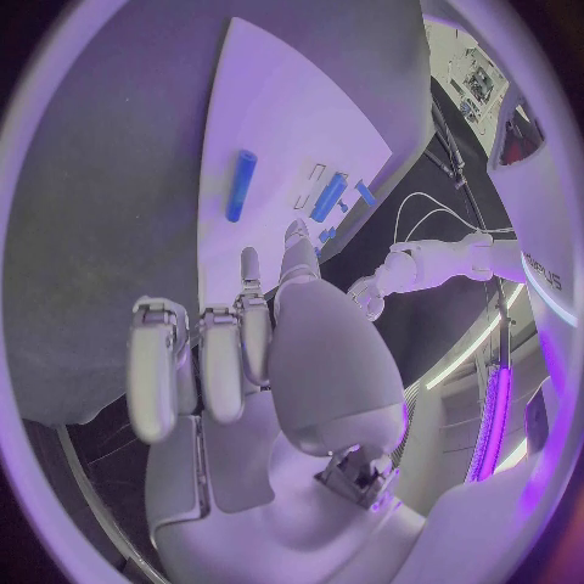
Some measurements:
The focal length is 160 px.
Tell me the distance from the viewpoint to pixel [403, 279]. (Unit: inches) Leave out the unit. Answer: 14
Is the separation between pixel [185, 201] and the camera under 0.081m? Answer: no
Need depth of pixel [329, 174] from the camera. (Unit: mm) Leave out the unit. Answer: 173
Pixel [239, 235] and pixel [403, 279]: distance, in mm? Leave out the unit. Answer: 389
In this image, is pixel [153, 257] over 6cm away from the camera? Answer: yes
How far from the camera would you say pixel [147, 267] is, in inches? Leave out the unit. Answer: 5
